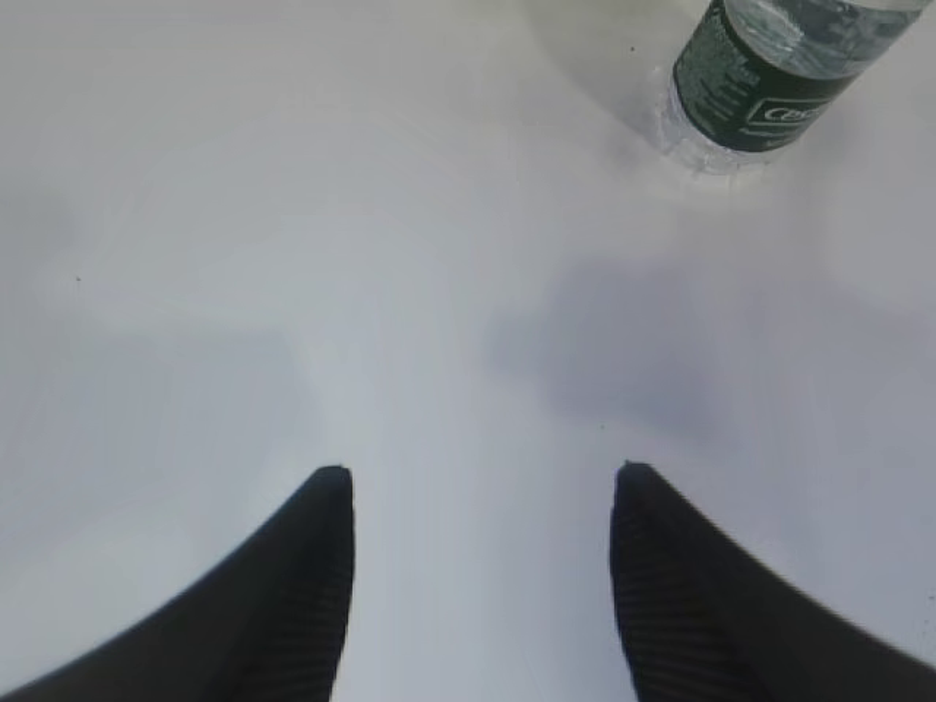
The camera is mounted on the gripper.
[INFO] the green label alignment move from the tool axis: right by 98 millimetres, up by 55 millimetres
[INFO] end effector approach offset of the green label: 176 millimetres
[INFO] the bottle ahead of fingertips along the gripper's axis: 162 millimetres
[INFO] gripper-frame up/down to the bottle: up by 67 millimetres
